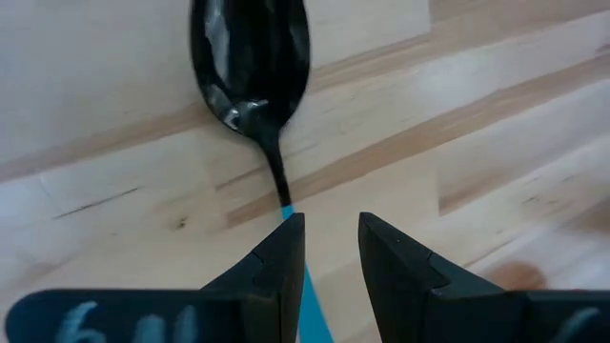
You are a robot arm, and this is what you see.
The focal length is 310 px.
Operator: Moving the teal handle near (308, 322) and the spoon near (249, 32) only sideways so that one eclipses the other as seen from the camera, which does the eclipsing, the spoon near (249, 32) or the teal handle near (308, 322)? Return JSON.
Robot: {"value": "the spoon"}
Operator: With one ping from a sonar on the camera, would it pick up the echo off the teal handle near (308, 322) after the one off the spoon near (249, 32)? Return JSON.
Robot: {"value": "yes"}
